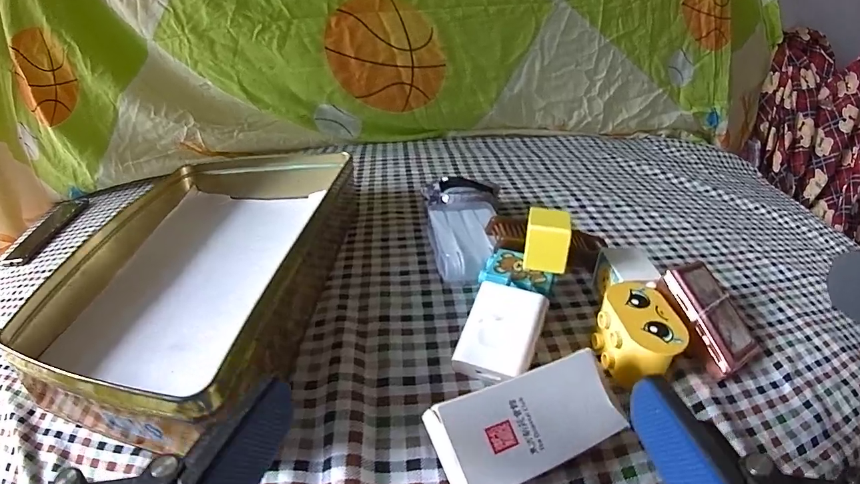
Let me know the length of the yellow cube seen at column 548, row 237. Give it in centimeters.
3.6
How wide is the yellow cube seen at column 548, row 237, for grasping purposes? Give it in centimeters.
2.5
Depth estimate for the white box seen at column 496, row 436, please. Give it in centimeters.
14.3
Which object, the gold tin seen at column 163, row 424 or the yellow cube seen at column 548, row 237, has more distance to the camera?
yellow cube
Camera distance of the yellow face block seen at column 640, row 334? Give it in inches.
7.5
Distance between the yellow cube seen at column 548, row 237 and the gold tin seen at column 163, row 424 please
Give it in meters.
0.213
